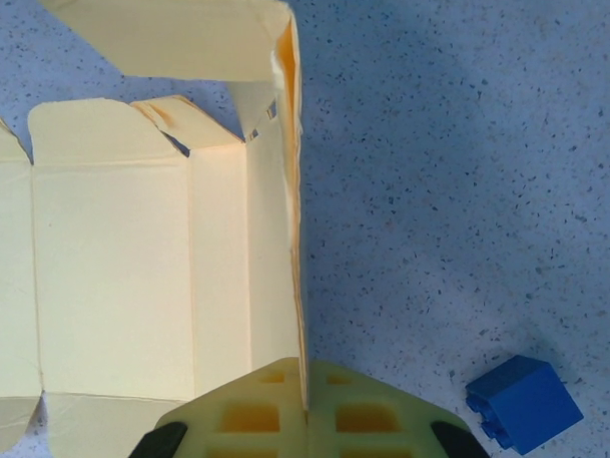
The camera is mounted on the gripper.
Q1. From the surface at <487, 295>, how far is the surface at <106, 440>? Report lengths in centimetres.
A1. 23.9

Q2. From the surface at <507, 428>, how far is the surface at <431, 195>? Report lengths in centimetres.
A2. 13.7

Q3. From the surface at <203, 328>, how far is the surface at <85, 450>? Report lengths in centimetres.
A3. 9.7

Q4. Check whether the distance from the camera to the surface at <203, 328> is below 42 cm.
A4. yes

